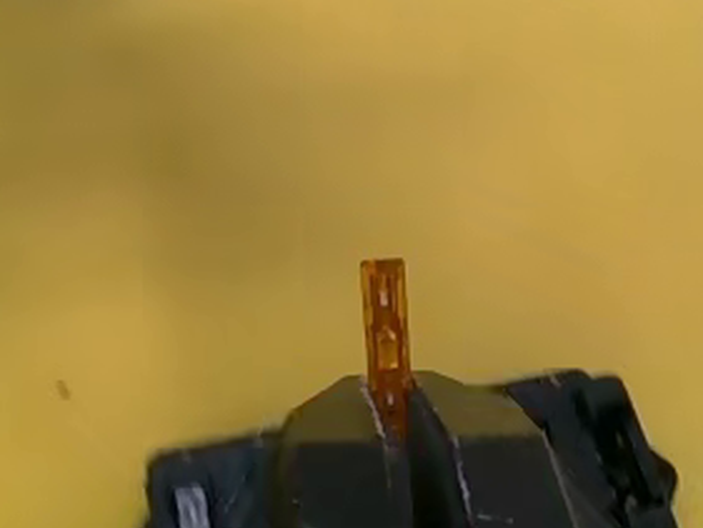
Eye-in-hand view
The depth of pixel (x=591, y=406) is 19 cm.
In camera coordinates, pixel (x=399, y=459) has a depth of 8 cm.
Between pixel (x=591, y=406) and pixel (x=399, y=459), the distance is 12 cm.
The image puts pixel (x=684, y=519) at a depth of 20 cm.
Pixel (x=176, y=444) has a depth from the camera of 20 cm.
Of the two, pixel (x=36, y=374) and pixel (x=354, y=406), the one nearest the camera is pixel (x=354, y=406).
